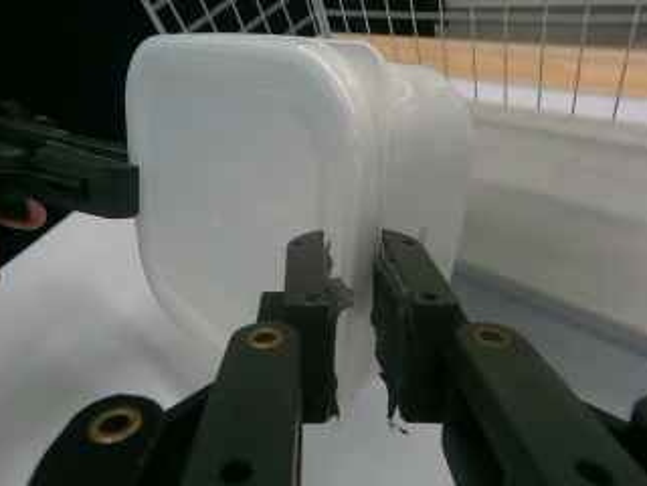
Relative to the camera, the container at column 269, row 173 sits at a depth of one hundred forty-one millimetres.
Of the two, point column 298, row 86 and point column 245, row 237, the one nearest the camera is point column 298, row 86.
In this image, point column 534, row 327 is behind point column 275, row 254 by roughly ninety-three millimetres.
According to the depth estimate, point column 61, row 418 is three hundred three millimetres from the camera.
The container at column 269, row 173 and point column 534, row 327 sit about one hundred eighty-five millimetres from each other.
